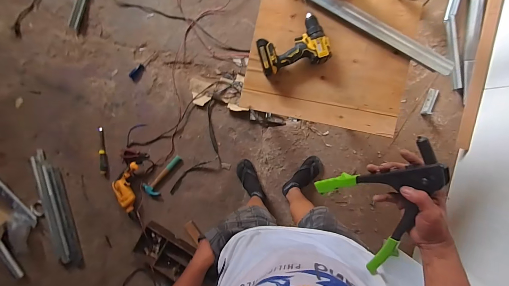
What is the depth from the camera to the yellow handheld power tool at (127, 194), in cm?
140.2
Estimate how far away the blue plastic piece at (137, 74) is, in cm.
137.0
